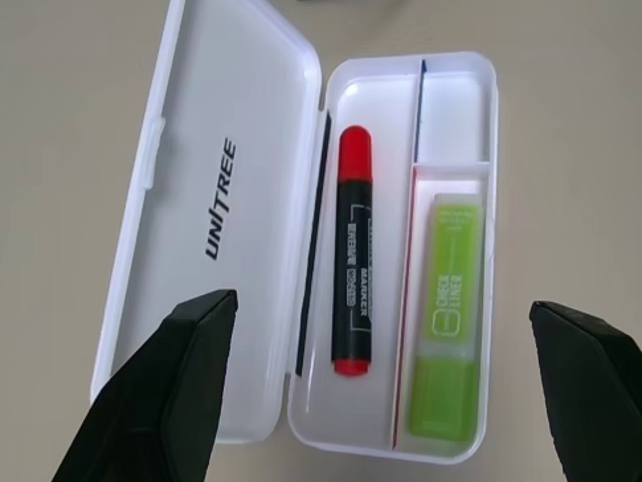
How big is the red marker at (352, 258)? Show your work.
True span ≈ 12.4 cm
Opposite edges: (352, 127), (352, 376)
Span in pixels = 376 − 127 = 249 px
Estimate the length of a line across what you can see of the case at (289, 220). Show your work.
True span ≈ 15.0 cm
Opposite edges: (130, 188), (492, 261)
Span in pixels = √((492 − 130)² + (261 − 188)²) = 369 px
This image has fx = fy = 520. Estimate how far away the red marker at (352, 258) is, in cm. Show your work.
Distance = focal length × true span ÷ span in pixels = 520 × 12.4 ÷ 249 = 25.9 cm
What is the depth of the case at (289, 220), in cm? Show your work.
Distance = focal length × true span ÷ span in pixels = 520 × 15.0 ÷ 369 = 21.1 cm
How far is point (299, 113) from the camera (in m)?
0.263
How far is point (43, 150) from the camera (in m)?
0.322
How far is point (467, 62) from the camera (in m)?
0.260
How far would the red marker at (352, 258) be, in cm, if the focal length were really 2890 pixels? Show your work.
Distance = focal length × true span ÷ span in pixels = 2890 × 12.4 ÷ 249 = 143.9 cm
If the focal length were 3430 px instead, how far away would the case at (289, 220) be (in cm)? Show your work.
Distance = focal length × true span ÷ span in pixels = 3430 × 15.0 ÷ 369 = 139.4 cm
